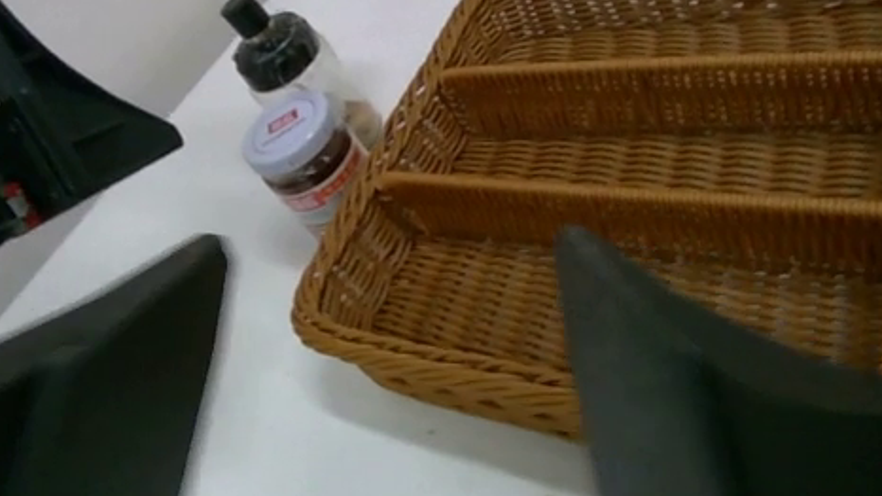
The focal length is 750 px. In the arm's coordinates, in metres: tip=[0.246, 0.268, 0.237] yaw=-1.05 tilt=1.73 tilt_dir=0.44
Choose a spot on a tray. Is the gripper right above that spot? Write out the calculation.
Tray: at (776, 110)
Going straight down, the gripper lands: below the picture
Offset right in the picture ≈ 0.113 m
Offset up in the picture ≈ 0.196 m
Picture right, in the arm's axes = (cos(yaw), sin(yaw)) = (cos(-1.05), sin(-1.05)) = (0.498, -0.867)
Picture up, in the arm's axes = (-sin(yaw), cos(yaw)) = (0.867, 0.498)
Move = offset right × picture right + offset up × picture up = 0.113 × (0.498, -0.867) + 0.196 × (0.867, 0.498) = (0.226, 0.000) m
Goal = tip + move = (0.246, 0.268) + (0.226, 0.000) = (0.472, 0.268) m
Length of the move = √(0.226² + 0.000²) = 0.226 m
Lined up (within 0.02 m)? 0.226 ≥ 0.02, so no
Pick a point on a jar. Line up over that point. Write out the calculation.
Jar: at (301, 148)
Going straight down, the gripper lands: below the picture
Offset right in the picture ≈ -0.128 m
Offset up in the picture ≈ 0.229 m
Picture right, in the arm's axes = (cos(yaw), sin(yaw)) = (cos(-1.05), sin(-1.05)) = (0.498, -0.867)
Picture up, in the arm's axes = (-sin(yaw), cos(yaw)) = (0.867, 0.498)
Move = offset right × picture right + offset up × picture up = -0.128 × (0.498, -0.867) + 0.229 × (0.867, 0.498) = (0.135, 0.225) m
Goal = tip + move = (0.246, 0.268) + (0.135, 0.225) = (0.381, 0.493) m
Length of the move = √(0.135² + 0.225²) = 0.262 m
Lined up before the move (within 0.02 m)? 0.262 ≥ 0.02, so no
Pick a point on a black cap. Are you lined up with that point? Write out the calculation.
Black cap: at (243, 10)
Going straight down, the gripper lands: below the picture
Offset right in the picture ≈ -0.155 m
Offset up in the picture ≈ 0.332 m
Picture right, in the arm's axes = (cos(yaw), sin(yaw)) = (cos(-1.05), sin(-1.05)) = (0.498, -0.867)
Picture up, in the arm's axes = (-sin(yaw), cos(yaw)) = (0.867, 0.498)
Move = offset right × picture right + offset up × picture up = -0.155 × (0.498, -0.867) + 0.332 × (0.867, 0.498) = (0.211, 0.300) m
Goal = tip + move = (0.246, 0.268) + (0.211, 0.300) = (0.457, 0.568) m
Length of the move = √(0.211² + 0.300²) = 0.367 m
Lined up (within 0.02 m)? 0.367 ≥ 0.02, so no
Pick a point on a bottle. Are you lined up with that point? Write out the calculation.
Bottle: at (281, 57)
Going straight down, the gripper lands: below the picture
Offset right in the picture ≈ -0.148 m
Offset up in the picture ≈ 0.318 m
Picture right, in the arm's axes = (cos(yaw), sin(yaw)) = (cos(-1.05), sin(-1.05)) = (0.498, -0.867)
Picture up, in the arm's axes = (-sin(yaw), cos(yaw)) = (0.867, 0.498)
Move = offset right × picture right + offset up × picture up = -0.148 × (0.498, -0.867) + 0.318 × (0.867, 0.498) = (0.202, 0.287) m
Goal = tip + move = (0.246, 0.268) + (0.202, 0.287) = (0.448, 0.555) m
Length of the move = √(0.202² + 0.287²) = 0.351 m
Lined up (within 0.02 m)? 0.351 ≥ 0.02, so no
